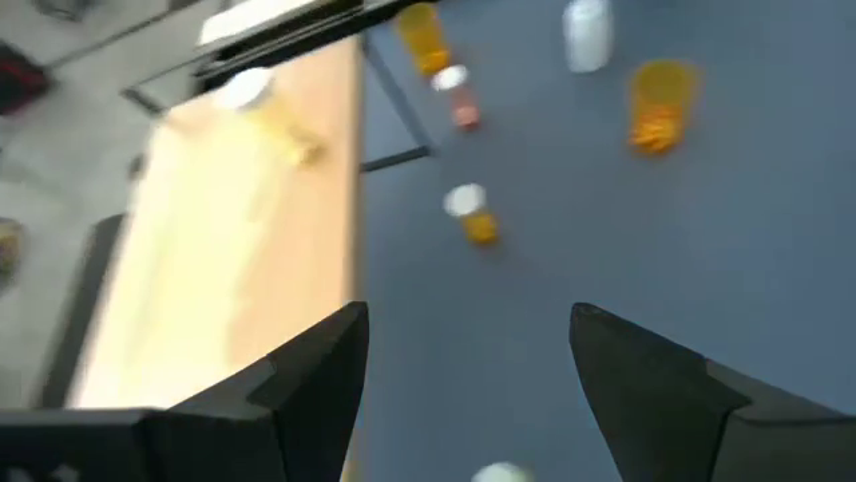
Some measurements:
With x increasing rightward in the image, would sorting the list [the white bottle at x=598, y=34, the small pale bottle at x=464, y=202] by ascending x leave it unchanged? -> No
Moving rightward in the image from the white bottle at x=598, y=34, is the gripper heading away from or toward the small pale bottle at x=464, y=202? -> Away from
